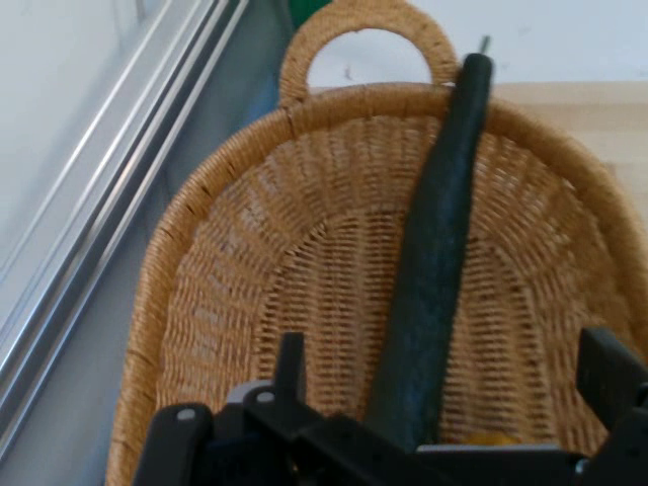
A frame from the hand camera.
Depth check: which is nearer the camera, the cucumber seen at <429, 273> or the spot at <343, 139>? cucumber seen at <429, 273>
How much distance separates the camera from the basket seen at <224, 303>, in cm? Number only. 37.1
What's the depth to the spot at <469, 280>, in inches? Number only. 14.5
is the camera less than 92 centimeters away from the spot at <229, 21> Yes
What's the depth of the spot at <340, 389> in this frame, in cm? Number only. 34.9
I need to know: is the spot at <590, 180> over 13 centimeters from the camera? Yes
